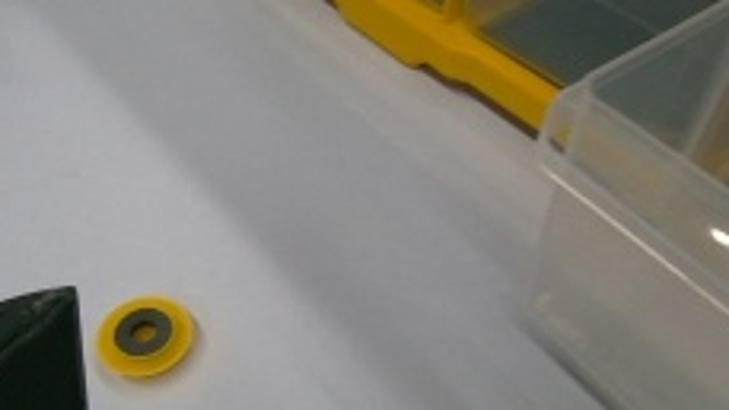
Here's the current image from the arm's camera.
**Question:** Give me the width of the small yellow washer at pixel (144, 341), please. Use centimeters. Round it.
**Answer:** 3

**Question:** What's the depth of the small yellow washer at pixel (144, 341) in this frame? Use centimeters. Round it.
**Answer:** 22

